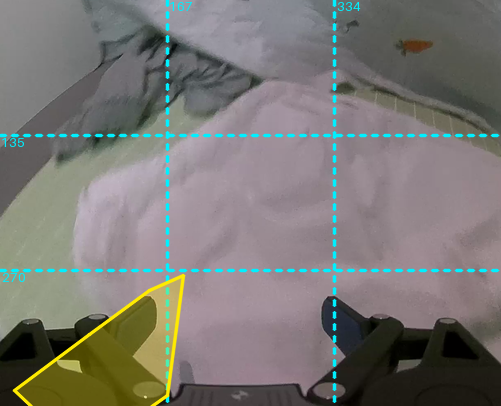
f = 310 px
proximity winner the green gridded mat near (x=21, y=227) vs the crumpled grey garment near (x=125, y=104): The green gridded mat.
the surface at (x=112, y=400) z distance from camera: 5.0 centimeters.
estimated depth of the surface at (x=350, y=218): 30.1 centimeters.
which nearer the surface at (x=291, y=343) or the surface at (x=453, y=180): The surface at (x=291, y=343).
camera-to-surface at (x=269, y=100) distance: 40.9 centimeters.
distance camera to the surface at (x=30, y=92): 49.8 centimeters.
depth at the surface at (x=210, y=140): 38.3 centimeters.
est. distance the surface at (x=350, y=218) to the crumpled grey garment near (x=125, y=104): 34.1 centimeters.
